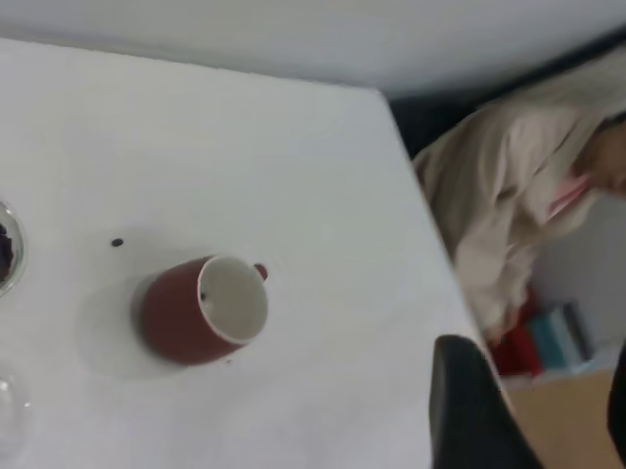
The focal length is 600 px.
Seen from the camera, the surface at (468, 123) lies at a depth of 116.7 centimeters.
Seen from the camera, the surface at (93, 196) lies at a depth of 53.0 centimeters.
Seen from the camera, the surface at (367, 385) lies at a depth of 73.1 centimeters.
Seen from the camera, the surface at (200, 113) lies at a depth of 66.1 centimeters.
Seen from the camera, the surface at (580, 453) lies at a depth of 186.6 centimeters.
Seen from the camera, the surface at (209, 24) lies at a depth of 65.6 centimeters.
